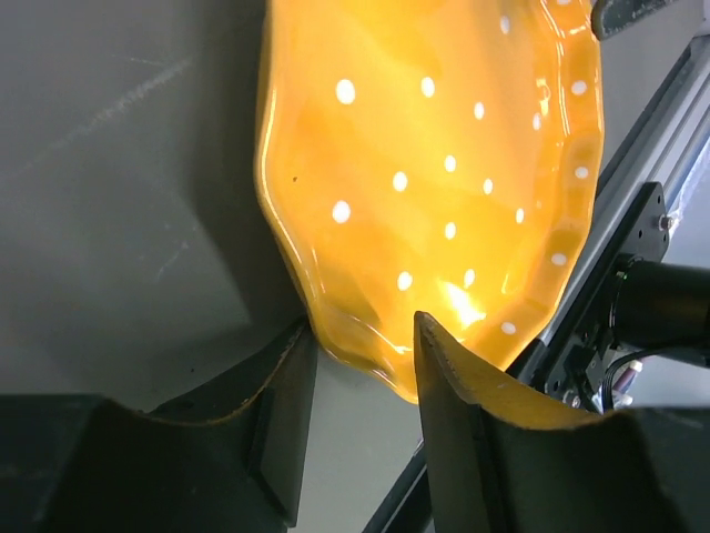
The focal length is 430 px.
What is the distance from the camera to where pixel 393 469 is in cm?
19.4

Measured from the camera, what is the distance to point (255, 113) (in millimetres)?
126

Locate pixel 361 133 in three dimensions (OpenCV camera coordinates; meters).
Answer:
(0.000, -0.044, 0.142)

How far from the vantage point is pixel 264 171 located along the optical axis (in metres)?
0.117

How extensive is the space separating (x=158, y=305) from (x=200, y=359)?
2.1cm

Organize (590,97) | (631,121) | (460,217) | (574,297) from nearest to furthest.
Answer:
(460,217), (590,97), (574,297), (631,121)

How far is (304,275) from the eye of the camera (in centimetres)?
13.0

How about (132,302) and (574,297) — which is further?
(574,297)

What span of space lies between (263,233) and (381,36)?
0.249ft

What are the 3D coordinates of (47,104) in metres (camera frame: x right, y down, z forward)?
(-0.070, -0.036, 0.096)

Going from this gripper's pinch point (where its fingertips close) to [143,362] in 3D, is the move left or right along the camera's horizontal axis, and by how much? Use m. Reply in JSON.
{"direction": "left", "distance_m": 0.061}

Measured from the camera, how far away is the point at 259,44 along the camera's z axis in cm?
12.5

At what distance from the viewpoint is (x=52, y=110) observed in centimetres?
9.7

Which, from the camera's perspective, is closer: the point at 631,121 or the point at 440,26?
the point at 440,26

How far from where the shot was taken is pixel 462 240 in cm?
18.4

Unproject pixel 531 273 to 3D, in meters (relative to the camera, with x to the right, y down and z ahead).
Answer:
(0.087, 0.003, 0.219)

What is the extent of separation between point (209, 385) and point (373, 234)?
83 millimetres

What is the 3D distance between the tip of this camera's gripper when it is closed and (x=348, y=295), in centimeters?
1.1

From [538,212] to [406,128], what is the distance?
0.334ft

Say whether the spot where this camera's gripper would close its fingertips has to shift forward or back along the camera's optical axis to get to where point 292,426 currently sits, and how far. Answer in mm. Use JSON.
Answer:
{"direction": "back", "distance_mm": 49}

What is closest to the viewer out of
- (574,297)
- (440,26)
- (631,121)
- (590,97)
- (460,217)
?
(440,26)

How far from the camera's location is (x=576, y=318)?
0.277 m

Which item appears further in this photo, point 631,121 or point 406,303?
point 631,121

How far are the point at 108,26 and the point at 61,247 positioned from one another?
0.175 ft

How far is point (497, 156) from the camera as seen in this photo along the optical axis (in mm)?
192

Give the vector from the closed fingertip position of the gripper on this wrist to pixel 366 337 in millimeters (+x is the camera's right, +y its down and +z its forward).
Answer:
(1, 6, 5)

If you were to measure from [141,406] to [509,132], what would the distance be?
180mm
